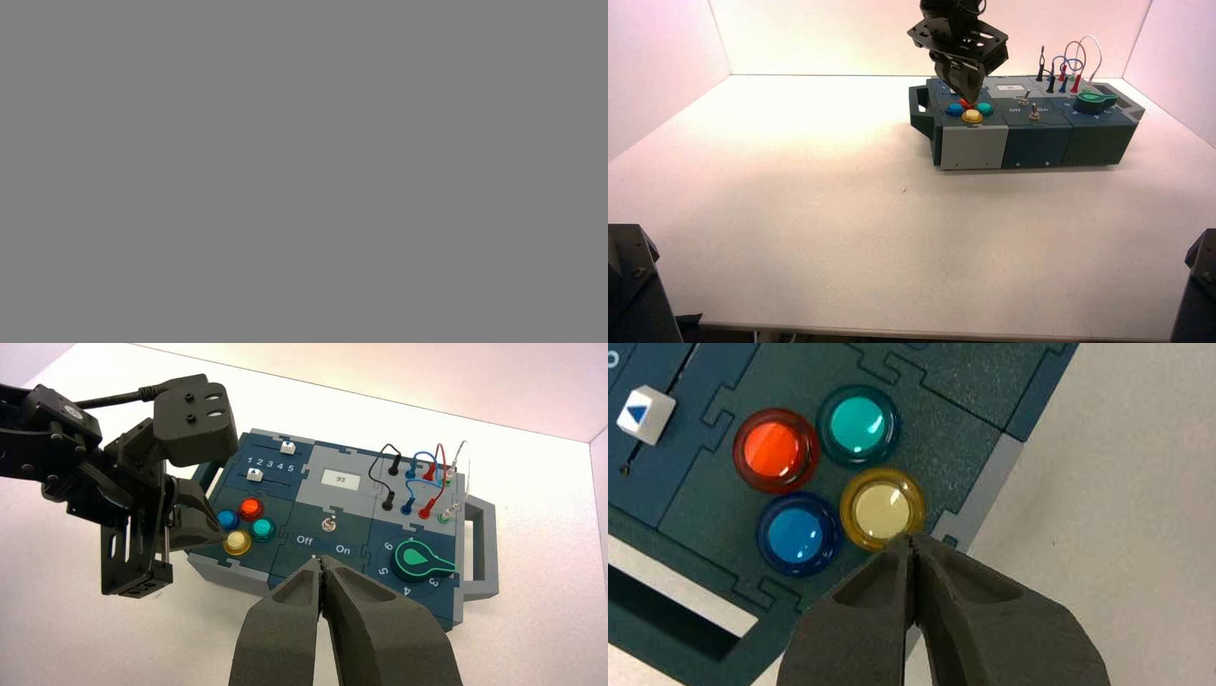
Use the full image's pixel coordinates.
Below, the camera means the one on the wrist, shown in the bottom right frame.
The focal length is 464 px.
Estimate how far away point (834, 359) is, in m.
0.18
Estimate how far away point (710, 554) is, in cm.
18.0
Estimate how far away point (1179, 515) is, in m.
0.27
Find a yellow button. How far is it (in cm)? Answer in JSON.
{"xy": [881, 508], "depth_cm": 17.3}
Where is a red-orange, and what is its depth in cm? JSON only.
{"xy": [774, 449], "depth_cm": 17.3}
